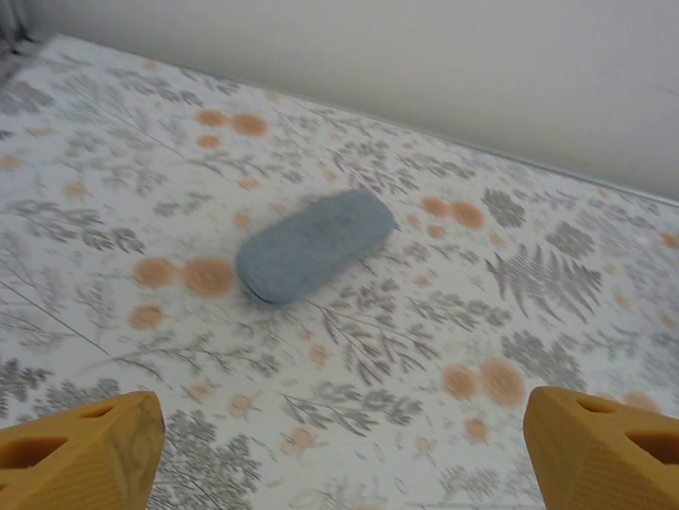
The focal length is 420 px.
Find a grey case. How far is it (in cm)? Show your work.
Location: (315, 244)
Edges: (295, 214), (334, 277)
Size in the image = √((334 - 295)² + (277 - 214)²) = 74 px
Actual size ≈ 6.2 cm
Depth = focal length · actual size / size in the image = 420 · 6.2 / 74 = 35.2 cm
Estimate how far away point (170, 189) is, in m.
0.38
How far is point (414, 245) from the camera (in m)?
0.42
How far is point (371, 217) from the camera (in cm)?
38.0
